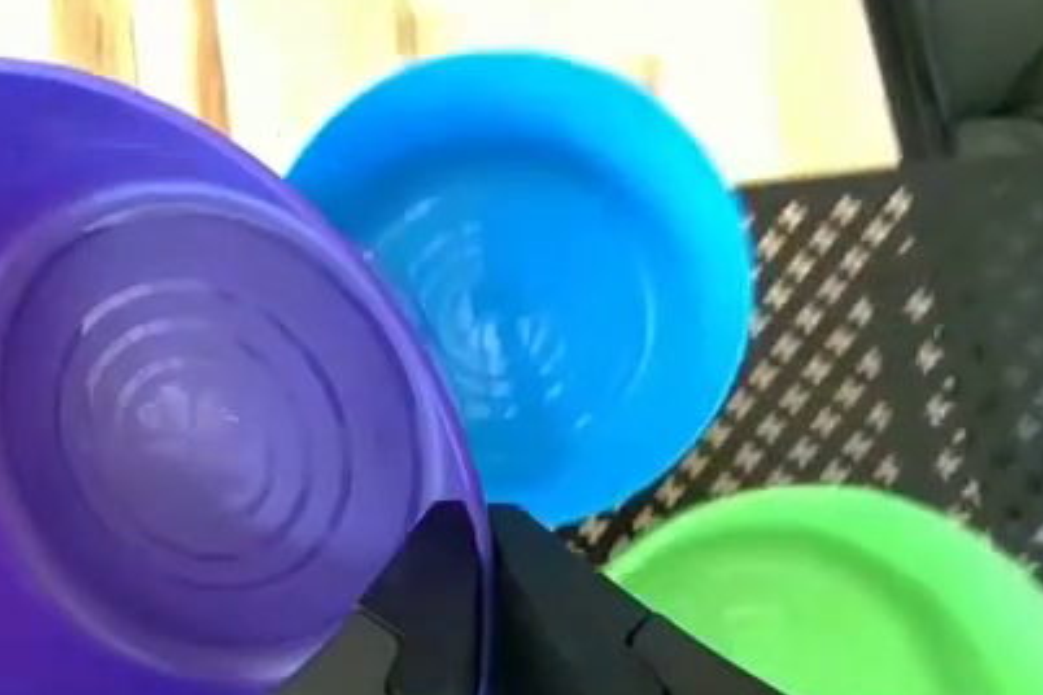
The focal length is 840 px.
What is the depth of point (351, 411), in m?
0.13
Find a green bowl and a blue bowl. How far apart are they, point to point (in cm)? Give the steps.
Green bowl: pixel (847, 610), depth ~ 21.4 cm
Blue bowl: pixel (548, 270), depth ~ 22.7 cm
Difference across the image ~ 11.6 cm
Depth difference = 22.7 - 21.4 = 1.3 cm
Straight-line distance = sqrt(difference across the image**2 + depth difference**2) = sqrt(11.6**2 + 1.3**2) = 11.7 cm
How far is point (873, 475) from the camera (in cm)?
25.4
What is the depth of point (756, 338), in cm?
26.1
